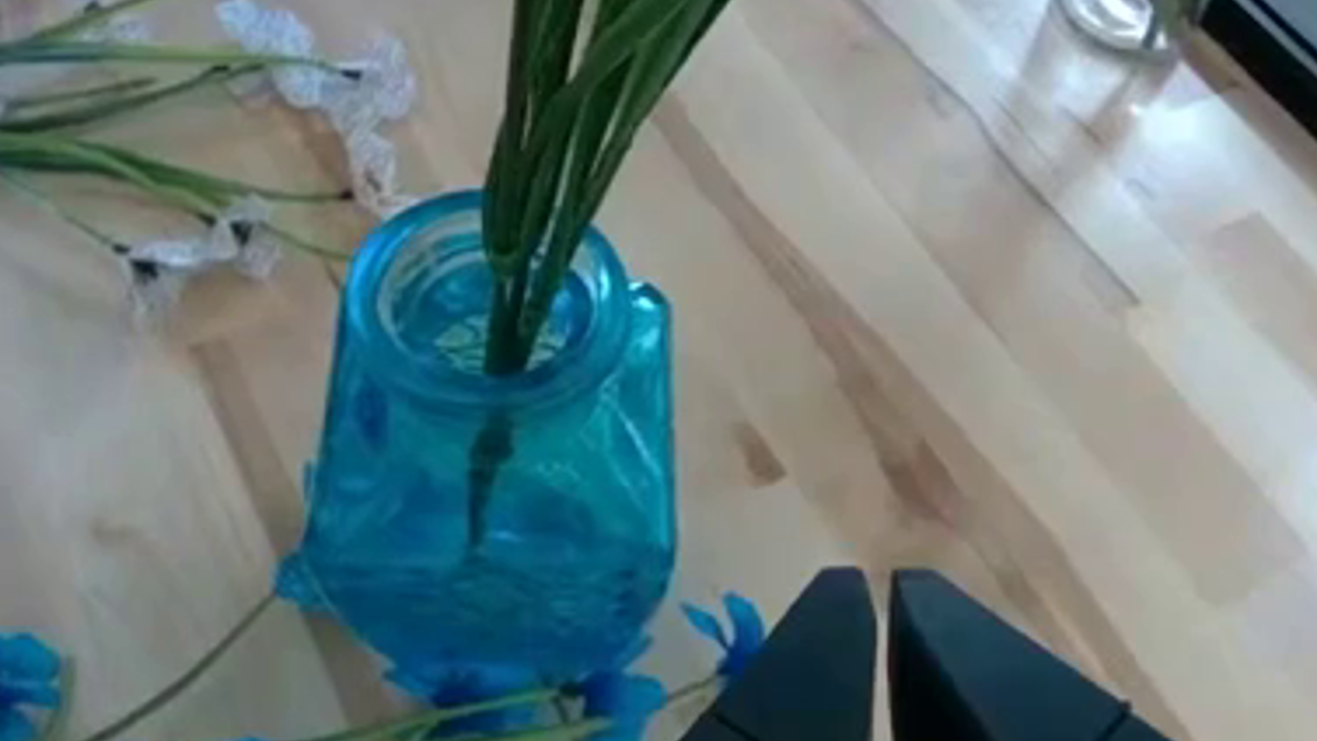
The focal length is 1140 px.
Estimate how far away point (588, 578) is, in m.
0.210
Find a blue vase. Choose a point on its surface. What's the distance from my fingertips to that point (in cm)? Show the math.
Where the fingertips would meet: at (901, 629), depth ~ 10.9 cm
Blue vase: at (501, 599), depth ~ 21.2 cm
Ahead = object depth - fingertip depth = 21.2 - 10.9 = 10.3 cm
Right of the fingertips ~ -6.5 cm
Down from the fingertips ~ 1.2 cm
Distance = sqrt(ahead**2 + right**2 + down**2) = sqrt(10.3**2 + (-6.5)**2 + 1.2**2) = 12.2 cm
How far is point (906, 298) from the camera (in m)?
0.368
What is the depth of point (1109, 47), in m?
0.455
